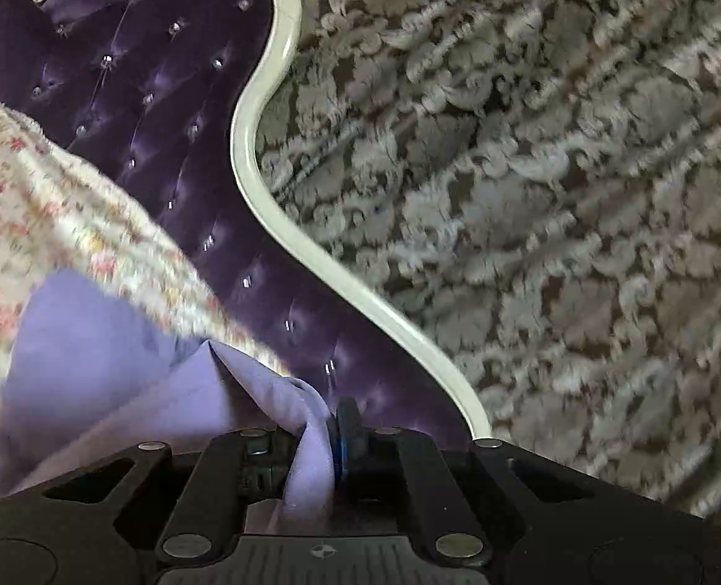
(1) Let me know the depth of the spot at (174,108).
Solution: 0.674 metres
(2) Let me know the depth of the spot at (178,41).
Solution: 0.632 metres
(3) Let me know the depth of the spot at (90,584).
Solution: 0.044 metres
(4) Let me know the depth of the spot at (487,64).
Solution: 0.676 metres
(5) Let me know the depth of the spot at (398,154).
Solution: 0.729 metres
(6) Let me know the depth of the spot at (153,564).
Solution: 0.053 metres
